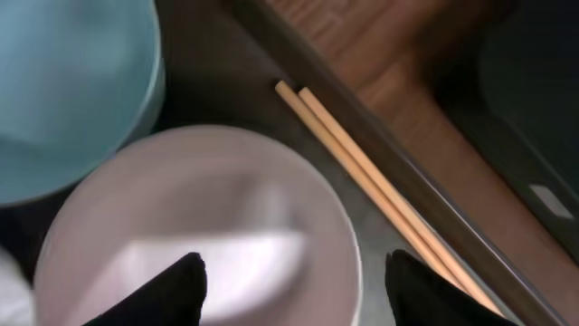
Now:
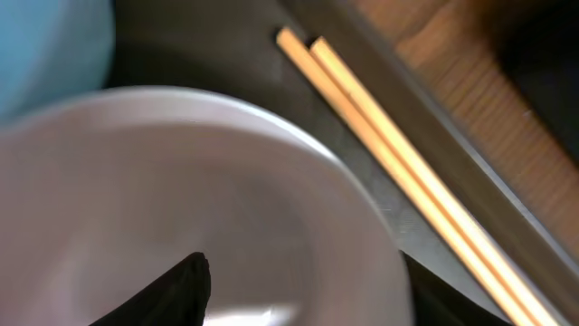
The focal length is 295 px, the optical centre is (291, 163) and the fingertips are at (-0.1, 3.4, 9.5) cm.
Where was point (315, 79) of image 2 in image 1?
[302, 115]
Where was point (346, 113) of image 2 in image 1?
[323, 139]
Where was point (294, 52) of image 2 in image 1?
[287, 97]
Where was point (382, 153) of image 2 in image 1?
[350, 167]
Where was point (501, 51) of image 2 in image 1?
[437, 94]
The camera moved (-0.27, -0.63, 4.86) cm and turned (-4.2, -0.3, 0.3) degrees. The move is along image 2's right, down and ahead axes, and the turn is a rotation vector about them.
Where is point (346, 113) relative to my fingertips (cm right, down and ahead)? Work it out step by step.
In image 1: (323, 139)
Lens distortion: small
Without the rotation = (323, 139) rotated by (4.2, 0.3, -0.3) degrees = (325, 117)
Disparity in x = 325 - 346 = -21 px
Pixels from centre = 325 - 291 = 34 px
Depth = (focal length * move right - pixels from centre * move ahead) / disparity = (295 * (-0.27) - 34 * 4.86) / (-21) = (-79.65 - 165.24) / (-21) = -244.89 / (-21) = 11.7 cm
Right of the camera = (x - centre x) * depth / focal length = (346 - 291) * 11.7 / 295 = 2.2 cm
Down from the camera = (y - centre y) * depth / focal length = (113 - 163) * 11.7 / 295 = -2.0 cm
Offset = (right, down, depth) - fingertips = (2.2, -2.0, 11.7) - (-0.1, 3.4, 9.5) = (2.3, -5.4, 2.2) cm
Between the fingers? no
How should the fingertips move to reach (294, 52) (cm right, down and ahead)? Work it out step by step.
In image 1: (287, 97)
Lens distortion: small
Without the rotation = (287, 97) rotated by (4.2, 0.3, -0.3) degrees = (288, 74)
Disparity in y = 74 - 52 = 22 px
Pixels from centre = 74 - 163 = -89 px
Depth = (focal length * move down - pixels from centre * move ahead) / disparity = (295 * (-0.63) - (-89) * 4.86) / 22 = (-185.85 - (-432.54)) / 22 = 246.69 / 22 = 11.2 cm
Right of the camera = (x - centre x) * depth / focal length = (294 - 291) * 11.2 / 295 = 0.1 cm
Down from the camera = (y - centre y) * depth / focal length = (52 - 163) * 11.2 / 295 = -4.2 cm
Offset = (right, down, depth) - fingertips = (0.1, -4.2, 11.2) - (-0.1, 3.4, 9.5) = (0.2, -7.6, 1.7) cm
Between the fingers? no
